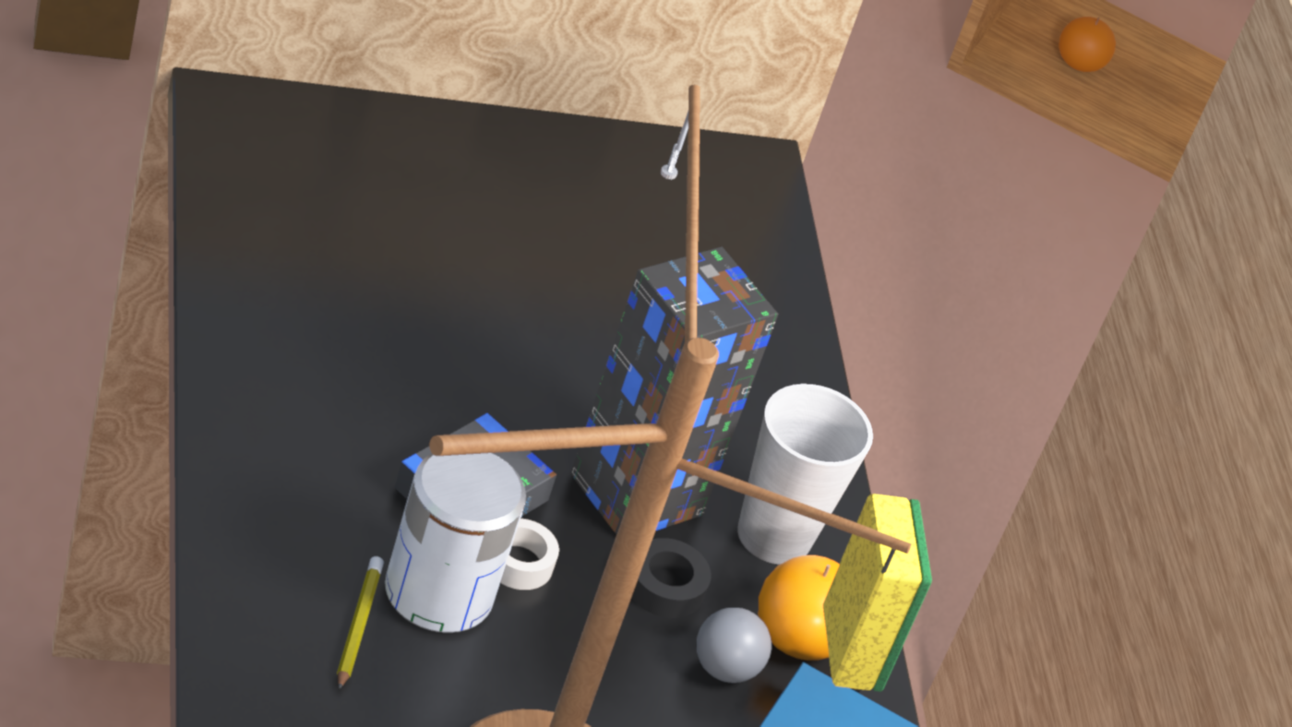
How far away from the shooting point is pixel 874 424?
3466mm

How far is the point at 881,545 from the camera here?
1.85m

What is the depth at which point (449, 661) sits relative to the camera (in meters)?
2.14

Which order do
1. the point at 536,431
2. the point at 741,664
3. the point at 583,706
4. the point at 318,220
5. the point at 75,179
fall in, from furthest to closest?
the point at 75,179 → the point at 318,220 → the point at 741,664 → the point at 583,706 → the point at 536,431

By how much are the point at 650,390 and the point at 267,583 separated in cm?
28.6

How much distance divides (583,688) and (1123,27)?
2272 mm

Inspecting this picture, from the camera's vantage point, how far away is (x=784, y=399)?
223.8cm

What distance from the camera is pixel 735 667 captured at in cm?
215.5

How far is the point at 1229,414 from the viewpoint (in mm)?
2563

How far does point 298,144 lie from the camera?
8.095 feet

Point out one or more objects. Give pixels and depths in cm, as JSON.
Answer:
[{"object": "cup", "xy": [801, 467], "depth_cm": 219.5}]

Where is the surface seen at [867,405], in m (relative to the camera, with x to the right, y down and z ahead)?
(0.239, 0.045, 3.485)

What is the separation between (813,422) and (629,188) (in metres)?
0.34

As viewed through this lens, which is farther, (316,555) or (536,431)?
(316,555)

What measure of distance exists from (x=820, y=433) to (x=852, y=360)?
1272 millimetres

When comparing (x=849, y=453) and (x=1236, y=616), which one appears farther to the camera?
(x=1236, y=616)

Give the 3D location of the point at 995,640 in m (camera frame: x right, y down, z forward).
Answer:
(0.325, 0.258, 3.017)

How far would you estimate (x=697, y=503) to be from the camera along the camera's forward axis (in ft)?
7.46
